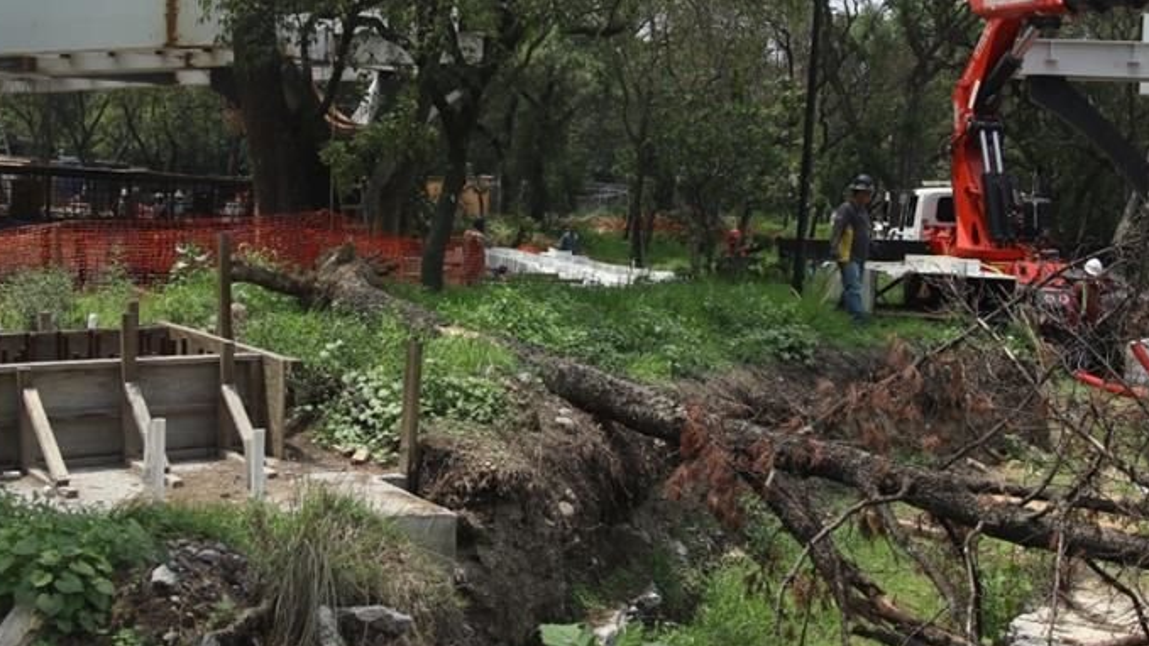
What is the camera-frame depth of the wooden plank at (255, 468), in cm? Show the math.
Opposite edges: (253, 428), (257, 500)
Real span parallel to the image plane ≈ 40.9 cm
Apparent span = sqrt((257 - 253)^2 + (500 - 428)^2) = 72 px
Focal length ≈ 1410 px
Depth = focal length * real span / apparent span = 1410 * 40.9 / 72 = 801.0 cm
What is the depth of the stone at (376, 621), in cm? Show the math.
Opposite edges: (338, 611), (413, 625)
Real span parallel to the image plane ≈ 33.2 cm
Apparent span = sqrt((413 - 338)^2 + (625 - 611)^2) = 76 px
Depth = focal length * real span / apparent span = 1410 * 33.2 / 76 = 615.9 cm
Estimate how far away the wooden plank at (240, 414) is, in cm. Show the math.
Opposite edges: (224, 384), (249, 440)
Real span parallel to the image plane ≈ 39.1 cm
Apparent span = sqrt((249 - 224)^2 + (440 - 384)^2) = 61 px
Depth = focal length * real span / apparent span = 1410 * 39.1 / 61 = 903.8 cm
